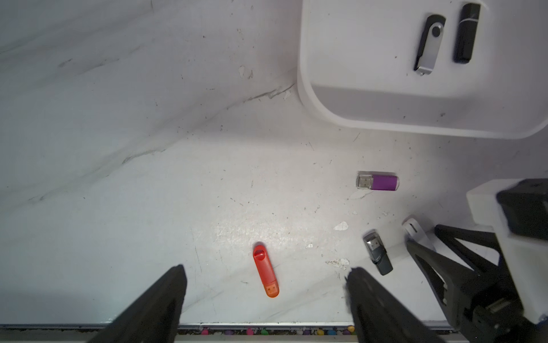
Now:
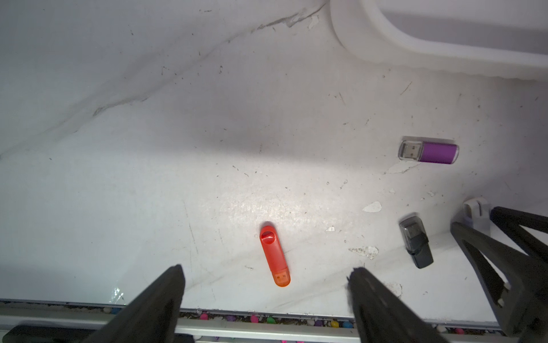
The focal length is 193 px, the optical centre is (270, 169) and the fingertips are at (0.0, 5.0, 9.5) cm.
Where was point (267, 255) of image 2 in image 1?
[259, 270]
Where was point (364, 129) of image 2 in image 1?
[329, 166]
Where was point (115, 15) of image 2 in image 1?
[145, 93]
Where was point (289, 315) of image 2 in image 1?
[280, 327]
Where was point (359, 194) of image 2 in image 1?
[330, 216]
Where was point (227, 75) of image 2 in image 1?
[226, 132]
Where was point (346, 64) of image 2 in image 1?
[311, 122]
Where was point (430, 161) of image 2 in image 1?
[379, 189]
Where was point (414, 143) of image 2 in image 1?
[366, 176]
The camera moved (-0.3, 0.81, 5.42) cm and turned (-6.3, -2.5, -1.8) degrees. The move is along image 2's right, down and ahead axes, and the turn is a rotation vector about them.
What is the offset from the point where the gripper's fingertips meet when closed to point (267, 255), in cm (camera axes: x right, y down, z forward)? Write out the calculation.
Same point in image 1: (259, 270)
Lens distortion: small, but non-square pixels can throw off triangulation
Depth by eye ≈ 19.1 cm
Right of the camera ≈ -0.3 cm
Down from the camera ≈ 8.0 cm
From the fingertips = (right, down, depth) - fingertips = (-0.3, 8.0, 19.1) - (0.0, 5.0, 9.5) = (-0.3, 3.0, 9.6) cm
Between the fingers? no
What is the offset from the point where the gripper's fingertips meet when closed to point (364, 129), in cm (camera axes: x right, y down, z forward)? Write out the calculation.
Same point in image 1: (329, 166)
Lens distortion: small
Corrected for the turn = (329, 166) rotated by (6.3, 2.5, 1.8) degrees = (339, 146)
Shift in x = 339 - 364 = -25 px
Pixels from centre = 339 - 270 = 69 px
Depth = (focal length · move right - pixels from centre · move ahead) / shift = (193 · (-0.3) - 69 · 5.42) / (-25) = (-57.9 - 373.98) / (-25) = -431.88 / (-25) = 17.3 cm
Right of the camera ≈ 8.5 cm
Down from the camera ≈ -3.4 cm
From the fingertips = (right, down, depth) - fingertips = (8.5, -3.4, 17.3) - (0.0, 5.0, 9.5) = (8.5, -8.4, 7.8) cm
Between the fingers? no
